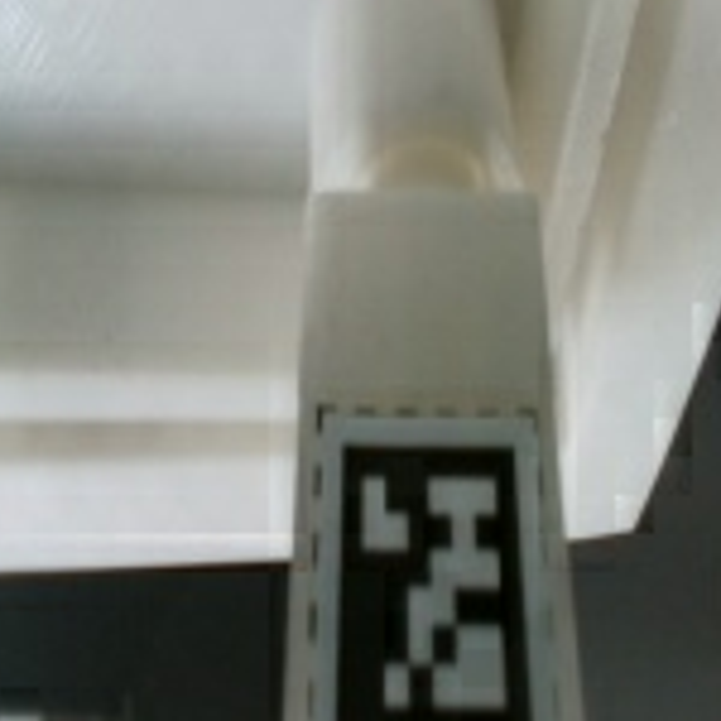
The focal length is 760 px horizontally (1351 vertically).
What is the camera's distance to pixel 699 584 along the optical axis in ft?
0.748

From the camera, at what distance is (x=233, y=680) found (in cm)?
23.8

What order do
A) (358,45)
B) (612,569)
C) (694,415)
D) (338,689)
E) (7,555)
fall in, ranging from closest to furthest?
(338,689) < (358,45) < (7,555) < (694,415) < (612,569)

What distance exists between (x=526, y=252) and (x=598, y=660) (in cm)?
16.9

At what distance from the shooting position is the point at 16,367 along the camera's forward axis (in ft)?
0.440

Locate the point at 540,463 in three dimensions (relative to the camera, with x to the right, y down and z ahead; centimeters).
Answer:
(2.2, 0.7, 9.1)

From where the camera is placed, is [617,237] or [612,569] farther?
[612,569]

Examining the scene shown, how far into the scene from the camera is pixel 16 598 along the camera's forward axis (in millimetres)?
212

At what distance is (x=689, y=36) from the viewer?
0.343ft

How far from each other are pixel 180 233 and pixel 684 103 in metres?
0.090

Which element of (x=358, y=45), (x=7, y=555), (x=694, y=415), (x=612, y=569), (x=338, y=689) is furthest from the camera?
(x=612, y=569)

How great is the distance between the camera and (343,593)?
0.086 m

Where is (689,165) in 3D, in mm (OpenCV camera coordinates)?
(50, -17, 114)

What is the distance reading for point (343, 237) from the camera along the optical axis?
0.341 feet

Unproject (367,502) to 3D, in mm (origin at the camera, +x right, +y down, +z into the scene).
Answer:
(1, 9, 90)

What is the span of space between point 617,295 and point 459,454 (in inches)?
1.94

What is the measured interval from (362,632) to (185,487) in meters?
0.072

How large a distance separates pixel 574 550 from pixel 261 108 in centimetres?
12.3

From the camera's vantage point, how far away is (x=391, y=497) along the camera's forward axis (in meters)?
0.090

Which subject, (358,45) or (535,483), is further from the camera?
(358,45)

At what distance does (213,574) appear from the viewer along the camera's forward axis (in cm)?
21.0

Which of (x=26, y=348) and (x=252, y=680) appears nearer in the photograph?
(x=26, y=348)

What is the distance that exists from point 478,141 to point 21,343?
8.2 centimetres
